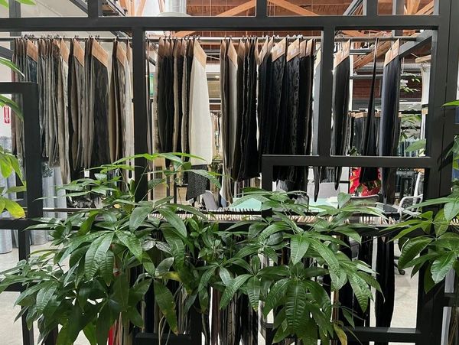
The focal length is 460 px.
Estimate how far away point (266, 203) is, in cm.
162.2
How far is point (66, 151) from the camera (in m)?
2.147
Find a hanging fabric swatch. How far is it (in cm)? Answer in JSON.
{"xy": [228, 113], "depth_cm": 211.3}
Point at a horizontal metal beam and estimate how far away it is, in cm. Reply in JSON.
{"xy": [347, 161], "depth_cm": 179.5}
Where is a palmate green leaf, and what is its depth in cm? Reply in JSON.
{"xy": [166, 304], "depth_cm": 151.0}
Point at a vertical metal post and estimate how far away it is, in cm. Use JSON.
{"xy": [140, 109], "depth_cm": 184.5}
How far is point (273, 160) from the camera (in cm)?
181.3
